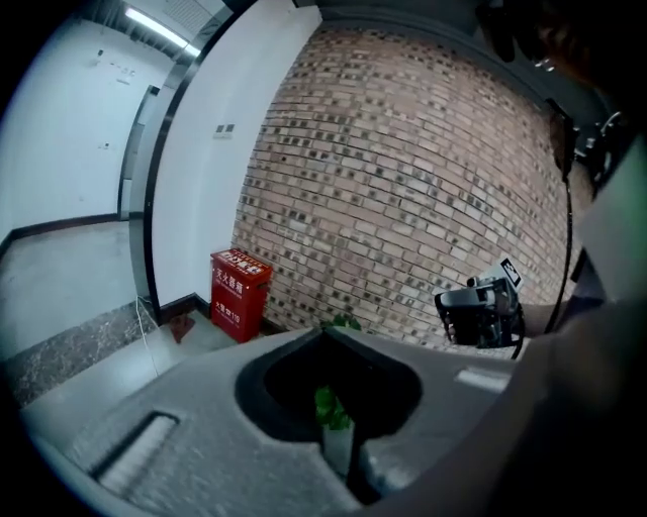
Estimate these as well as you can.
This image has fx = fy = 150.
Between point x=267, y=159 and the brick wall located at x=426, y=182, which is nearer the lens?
The brick wall located at x=426, y=182.
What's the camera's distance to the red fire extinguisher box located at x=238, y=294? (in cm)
80.5cm.
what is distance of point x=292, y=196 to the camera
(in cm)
84.0cm.
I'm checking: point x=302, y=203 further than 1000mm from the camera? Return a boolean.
False
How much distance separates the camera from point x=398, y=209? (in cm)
71.8cm.
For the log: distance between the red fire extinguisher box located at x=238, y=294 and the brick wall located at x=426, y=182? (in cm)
119.1cm.
